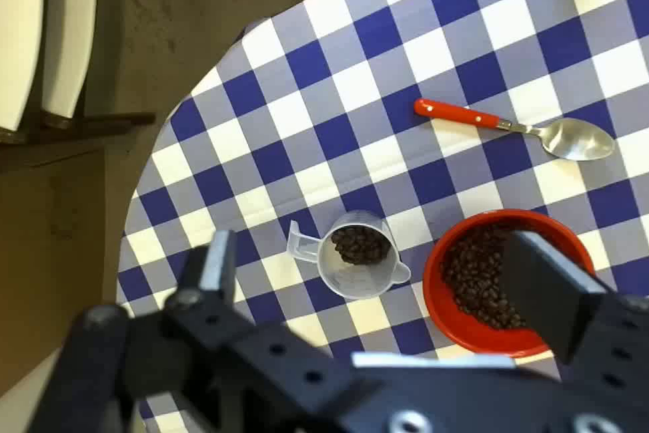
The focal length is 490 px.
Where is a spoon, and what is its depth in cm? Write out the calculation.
Location: (515, 127)
Edges: (414, 110), (616, 147)
Apparent size = √((616 - 414)² + (147 - 110)²) = 205 px
Real size ≈ 20.5 cm
Distance = focal length · real size / apparent size = 490 · 20.5 / 205 = 49.0 cm
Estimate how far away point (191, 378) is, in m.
0.12
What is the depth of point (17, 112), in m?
0.86
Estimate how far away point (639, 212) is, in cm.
51.3
